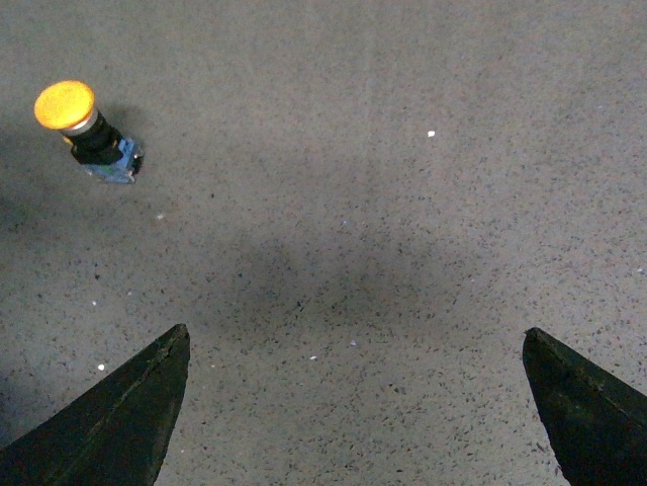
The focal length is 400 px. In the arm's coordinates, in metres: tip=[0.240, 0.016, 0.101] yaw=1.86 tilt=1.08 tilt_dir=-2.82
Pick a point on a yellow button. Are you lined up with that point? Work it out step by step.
Yellow button: pixel (64, 105)
Going straight down, the gripper lands at: (350, 430)
Error right in the image ≈ -0.177 m
Error up in the image ≈ 0.175 m
Image right, in the arm's axes = (cos(yaw), sin(yaw)) = (cos(1.86), sin(1.86)) = (-0.285, 0.958)
Image up, in the arm's axes = (-sin(yaw), cos(yaw)) = (-0.958, -0.285)
Move = error right × image right + error up × image up = -0.177 × (-0.285, 0.958) + 0.175 × (-0.958, -0.285) = (-0.117, -0.219) m
Goal = tip + move = (0.240, 0.016) + (-0.117, -0.219) = (0.123, -0.203) m
Distance to move = √((-0.117)² + (-0.219)²) = 0.248 m
Lined up (within 0.02 m)? 0.248 ≥ 0.02, so no
